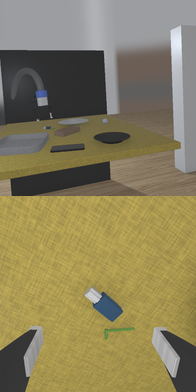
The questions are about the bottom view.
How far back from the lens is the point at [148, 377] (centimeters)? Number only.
25.3

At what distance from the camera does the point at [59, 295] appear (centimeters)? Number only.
19.1

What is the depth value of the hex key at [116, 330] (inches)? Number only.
8.4

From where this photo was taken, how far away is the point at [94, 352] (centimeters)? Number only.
22.6

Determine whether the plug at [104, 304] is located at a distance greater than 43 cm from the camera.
no

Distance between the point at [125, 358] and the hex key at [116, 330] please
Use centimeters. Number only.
5.0

